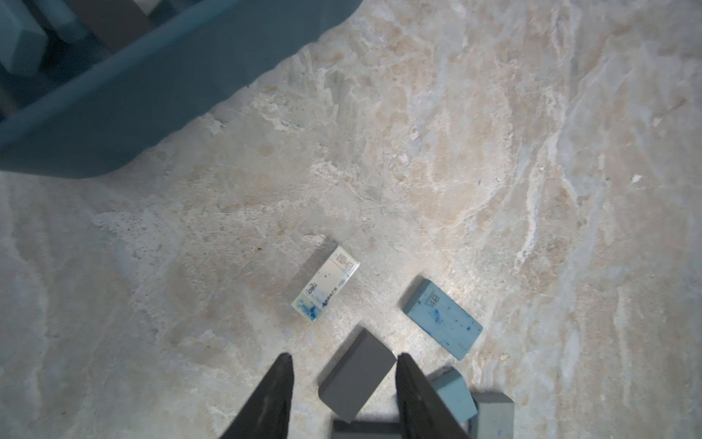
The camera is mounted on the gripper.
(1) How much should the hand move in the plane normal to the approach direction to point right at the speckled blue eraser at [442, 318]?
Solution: right by 2.3 in, then down by 1.1 in
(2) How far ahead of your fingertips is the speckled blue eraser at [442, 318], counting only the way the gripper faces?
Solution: 1.9 in
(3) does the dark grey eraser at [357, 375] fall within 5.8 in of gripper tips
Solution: yep
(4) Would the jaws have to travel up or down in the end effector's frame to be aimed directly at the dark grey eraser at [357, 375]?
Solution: down
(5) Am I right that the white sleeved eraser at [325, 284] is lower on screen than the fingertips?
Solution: nope
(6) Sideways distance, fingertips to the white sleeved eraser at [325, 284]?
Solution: left by 0.5 in
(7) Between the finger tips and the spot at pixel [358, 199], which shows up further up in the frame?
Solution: the spot at pixel [358, 199]
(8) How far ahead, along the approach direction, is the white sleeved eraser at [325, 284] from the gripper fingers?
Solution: 1.9 in
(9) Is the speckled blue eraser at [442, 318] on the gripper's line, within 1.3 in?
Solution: nope
